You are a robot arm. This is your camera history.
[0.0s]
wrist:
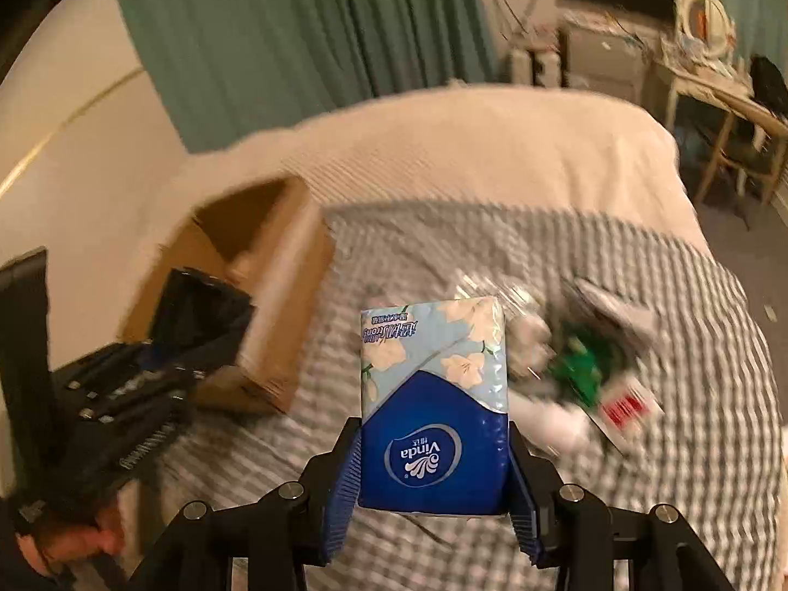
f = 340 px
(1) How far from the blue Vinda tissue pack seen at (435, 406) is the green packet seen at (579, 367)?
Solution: About 263 mm.
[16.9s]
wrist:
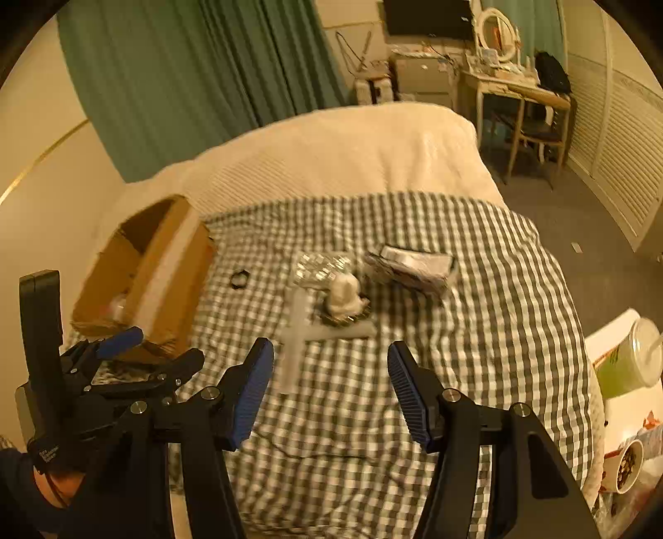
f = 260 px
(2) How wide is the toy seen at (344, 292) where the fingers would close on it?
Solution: Somewhere near 48 mm.
